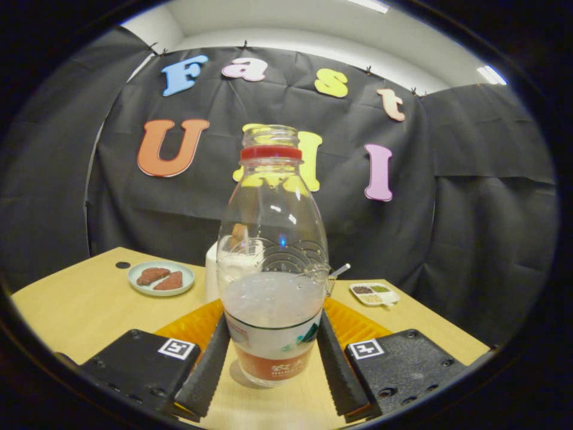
> Looking at this photo, what's the depth of the spot at pixel [246, 214]?
The spot at pixel [246, 214] sits about 8.8 centimeters away.
> Looking at this photo, what's the depth of the orange coaster seen at [187, 328]?
The orange coaster seen at [187, 328] sits about 8.1 centimeters away.
> Looking at this photo, what's the depth of the thin stick seen at [339, 270]?
The thin stick seen at [339, 270] sits about 45.7 centimeters away.
> Looking at this photo, what's the depth of the small white dish seen at [375, 294]?
The small white dish seen at [375, 294] sits about 53.4 centimeters away.
